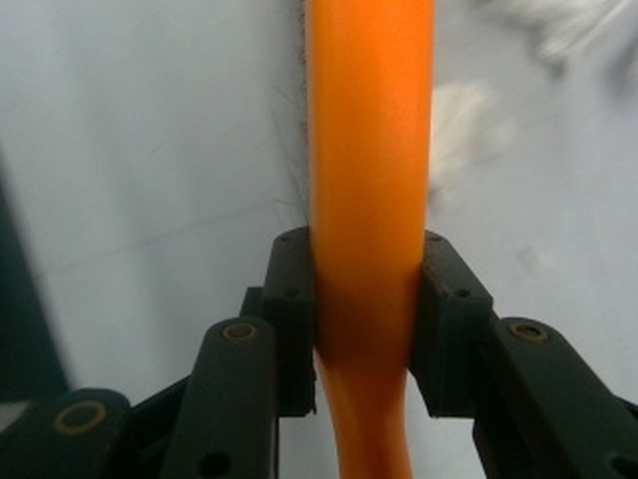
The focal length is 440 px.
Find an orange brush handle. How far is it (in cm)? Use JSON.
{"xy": [369, 34], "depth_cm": 7.3}
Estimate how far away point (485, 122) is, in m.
0.15
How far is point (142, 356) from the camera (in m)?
0.17
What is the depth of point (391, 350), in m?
0.09
